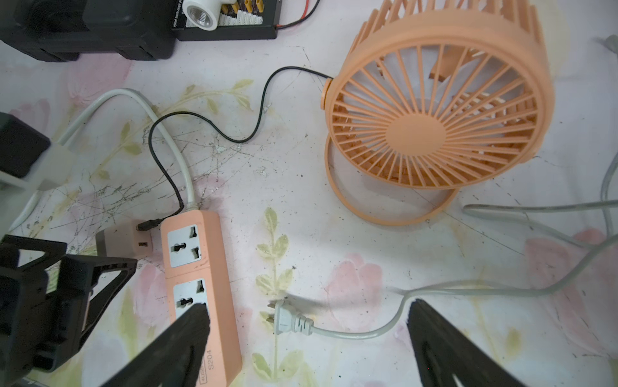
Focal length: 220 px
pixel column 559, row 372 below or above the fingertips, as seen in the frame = below
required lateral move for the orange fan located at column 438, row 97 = right
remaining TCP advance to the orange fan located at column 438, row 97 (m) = 0.07
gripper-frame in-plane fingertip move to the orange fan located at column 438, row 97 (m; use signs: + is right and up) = 0.07, 0.08
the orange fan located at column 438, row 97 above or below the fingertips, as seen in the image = above
